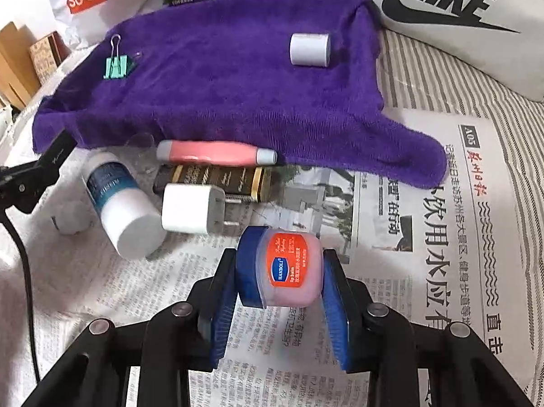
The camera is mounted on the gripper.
Give your best guess for how wide the small jar located at [278, 262] is.
Around 3.4cm, I'd say.
the depth at the white roll located at [308, 48]?
21.2cm from the camera.
Along the viewing direction, how far away is the blue lid located at [245, 275]?
I'd estimate 10.3cm.
